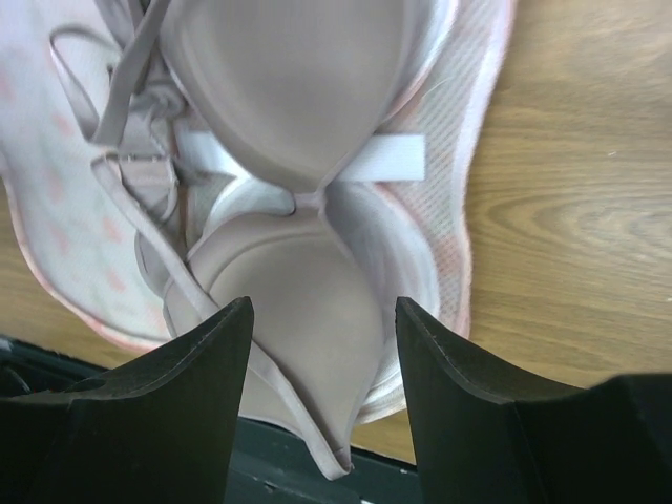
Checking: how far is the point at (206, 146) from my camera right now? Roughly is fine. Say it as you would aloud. twenty-three centimetres
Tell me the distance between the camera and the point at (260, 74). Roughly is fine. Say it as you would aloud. eighteen centimetres
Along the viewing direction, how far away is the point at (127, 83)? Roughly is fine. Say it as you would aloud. nineteen centimetres
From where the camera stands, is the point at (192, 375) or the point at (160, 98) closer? the point at (192, 375)
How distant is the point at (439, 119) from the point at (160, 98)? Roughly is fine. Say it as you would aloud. fourteen centimetres
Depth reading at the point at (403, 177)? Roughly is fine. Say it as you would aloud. twenty centimetres
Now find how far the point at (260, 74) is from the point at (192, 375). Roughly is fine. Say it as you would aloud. fourteen centimetres
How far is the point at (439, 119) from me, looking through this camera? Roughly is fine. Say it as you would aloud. nineteen centimetres
